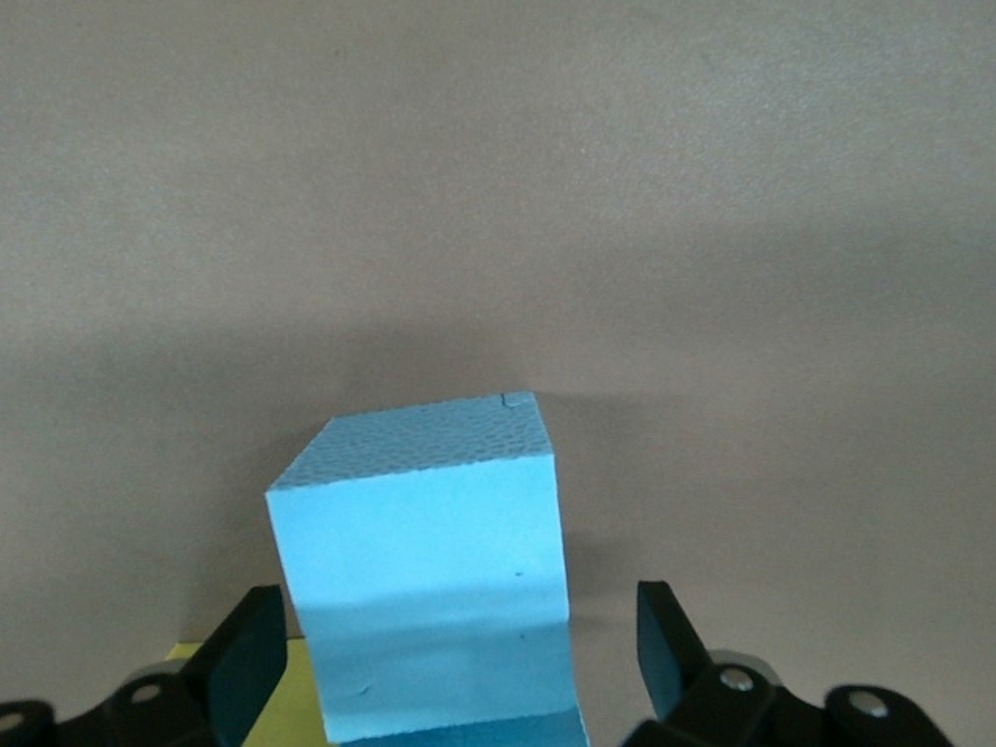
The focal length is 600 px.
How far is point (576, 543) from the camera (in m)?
0.189
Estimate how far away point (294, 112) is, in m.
0.160
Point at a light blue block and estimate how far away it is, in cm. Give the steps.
Pixel: (424, 570)
Edge pixels: (292, 599), (565, 567)
Size in pixels = sqrt((565 - 292)^2 + (599 - 567)^2) = 275 px
Physical size ≈ 5.6 cm
Depth = focal length * physical size / size in pixels = 600 * 5.6 / 275 = 12.2 cm
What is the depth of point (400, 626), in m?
0.126
